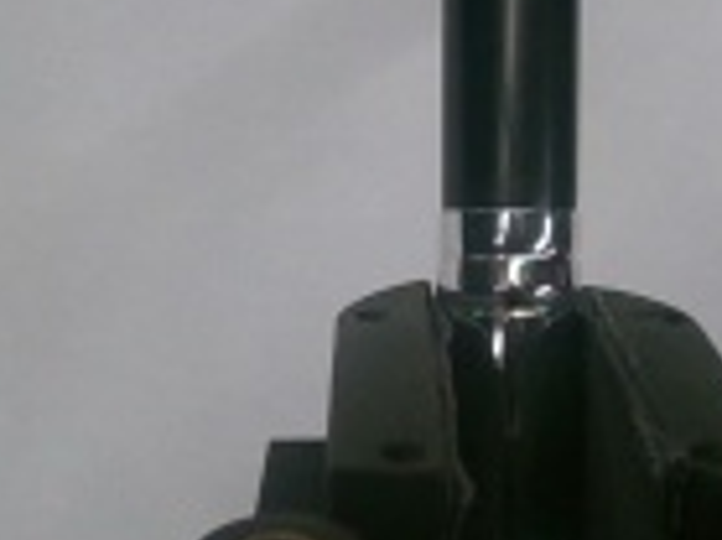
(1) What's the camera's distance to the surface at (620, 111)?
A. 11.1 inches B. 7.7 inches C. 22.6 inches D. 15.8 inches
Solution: B
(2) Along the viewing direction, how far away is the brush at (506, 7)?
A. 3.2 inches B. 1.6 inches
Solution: A
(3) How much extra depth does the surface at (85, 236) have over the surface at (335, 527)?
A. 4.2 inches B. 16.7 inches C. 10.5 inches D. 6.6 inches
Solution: A
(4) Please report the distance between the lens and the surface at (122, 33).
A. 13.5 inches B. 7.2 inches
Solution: B
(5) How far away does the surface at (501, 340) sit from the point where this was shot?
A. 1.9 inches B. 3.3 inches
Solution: B
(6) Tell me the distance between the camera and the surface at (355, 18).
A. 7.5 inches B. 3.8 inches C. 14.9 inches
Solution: A
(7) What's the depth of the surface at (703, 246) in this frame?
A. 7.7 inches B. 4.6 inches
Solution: A
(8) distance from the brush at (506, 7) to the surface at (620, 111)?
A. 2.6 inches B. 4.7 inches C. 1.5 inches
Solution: B
